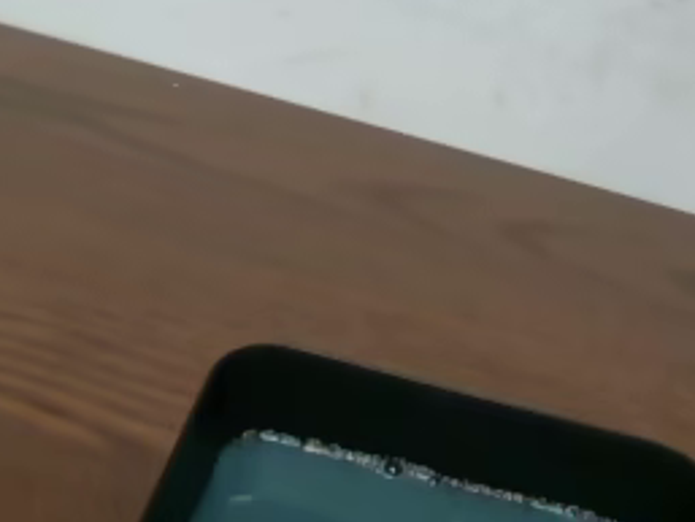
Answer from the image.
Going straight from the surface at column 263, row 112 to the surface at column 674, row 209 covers 29.0 centimeters.
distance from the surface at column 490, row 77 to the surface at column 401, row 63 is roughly 5.8 centimeters
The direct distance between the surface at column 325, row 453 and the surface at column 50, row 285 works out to 14.4 centimeters.
